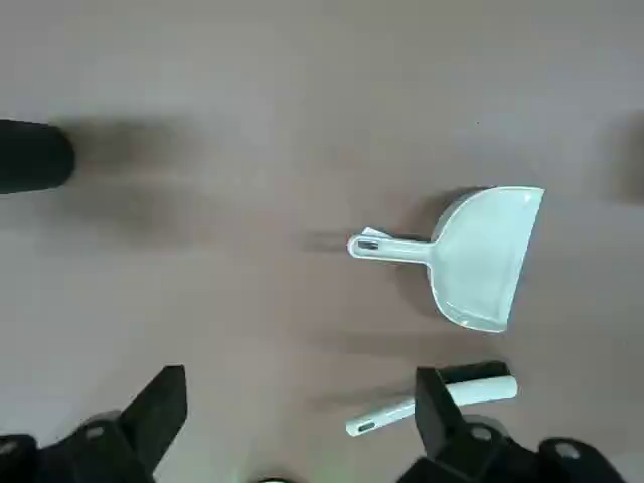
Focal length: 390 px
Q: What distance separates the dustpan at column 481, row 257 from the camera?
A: 61.6 cm
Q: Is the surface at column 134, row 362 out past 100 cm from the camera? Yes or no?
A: No
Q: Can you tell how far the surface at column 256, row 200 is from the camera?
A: 59.6 cm
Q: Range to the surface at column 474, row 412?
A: 67.8 cm
